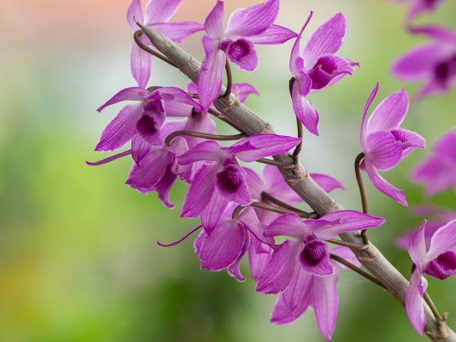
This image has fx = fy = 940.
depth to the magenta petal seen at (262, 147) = 14.9 in
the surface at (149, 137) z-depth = 15.2 in
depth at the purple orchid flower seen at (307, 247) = 15.2 in
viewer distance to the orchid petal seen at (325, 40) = 15.3 in
